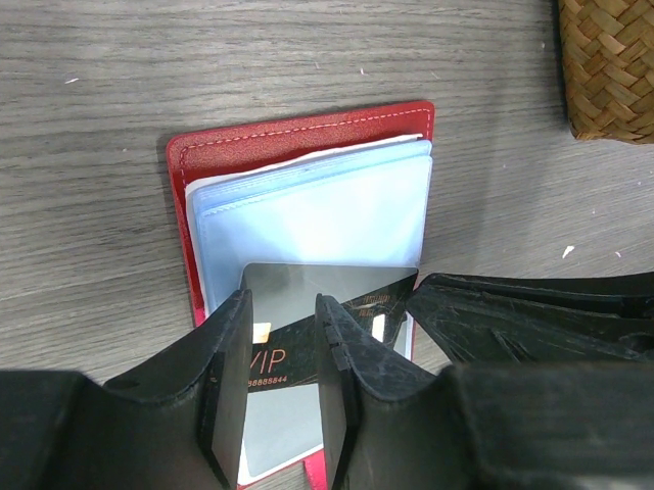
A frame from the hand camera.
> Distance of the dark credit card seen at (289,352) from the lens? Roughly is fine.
7 inches
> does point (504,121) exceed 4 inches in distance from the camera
yes
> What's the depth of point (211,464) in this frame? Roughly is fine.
3 inches
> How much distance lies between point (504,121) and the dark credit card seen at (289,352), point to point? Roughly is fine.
5 inches
